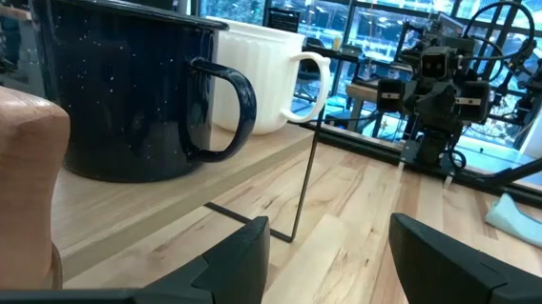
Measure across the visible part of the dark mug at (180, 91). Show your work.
Physical span ~ 10.4 cm
Endpoints: (47, 91), (253, 91)
Span in pixels = 253 - 47 = 206 px
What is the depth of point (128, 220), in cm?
14.4
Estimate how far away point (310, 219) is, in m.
0.454
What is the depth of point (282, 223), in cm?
43.3
